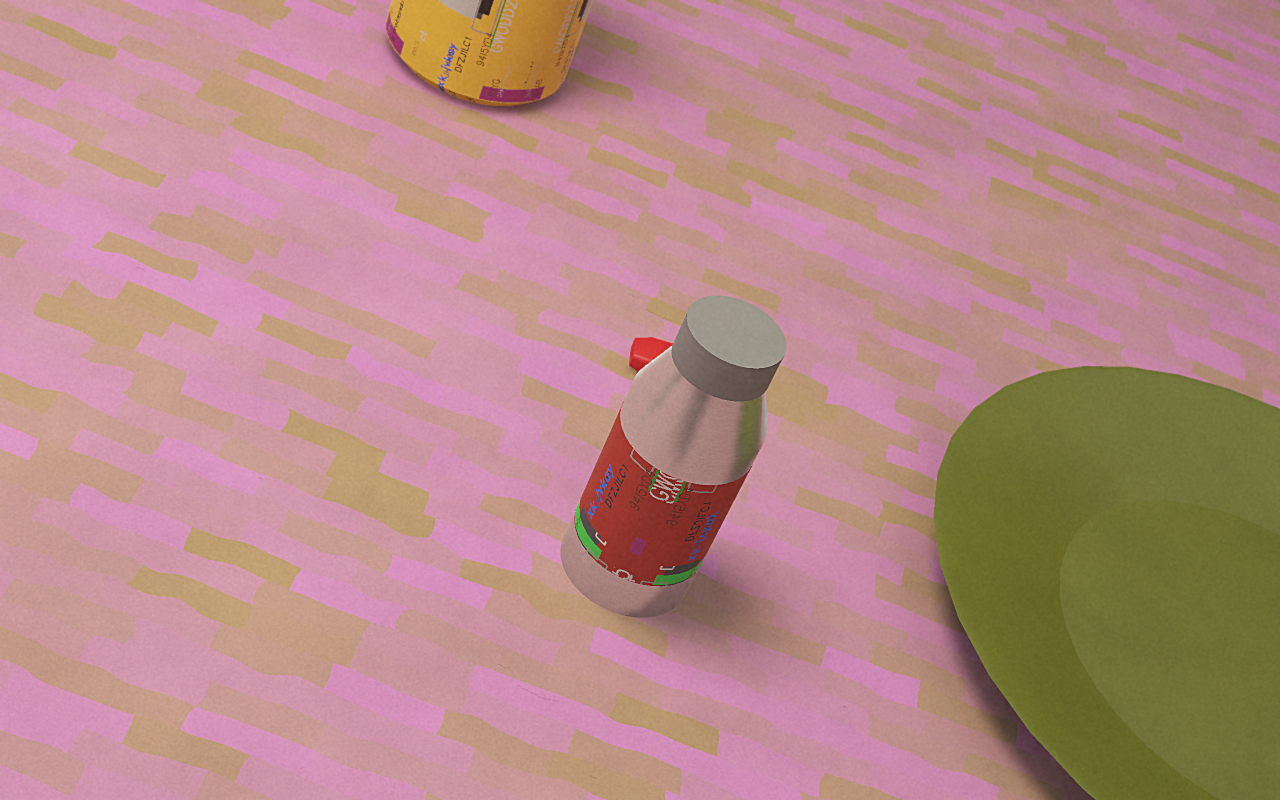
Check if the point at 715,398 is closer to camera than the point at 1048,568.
yes
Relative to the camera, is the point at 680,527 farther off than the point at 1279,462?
no
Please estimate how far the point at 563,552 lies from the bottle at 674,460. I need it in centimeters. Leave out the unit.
6.7
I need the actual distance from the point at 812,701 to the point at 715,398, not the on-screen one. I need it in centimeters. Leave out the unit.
11.0
